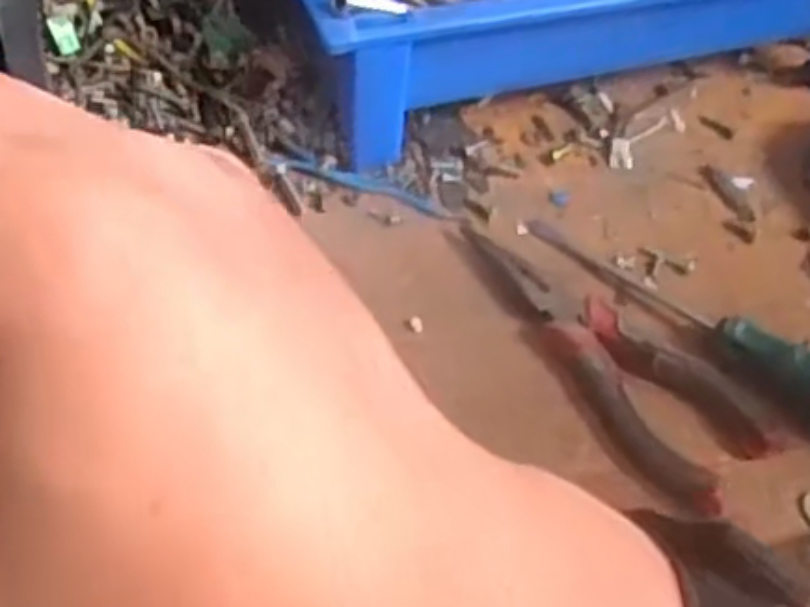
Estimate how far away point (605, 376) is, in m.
0.45
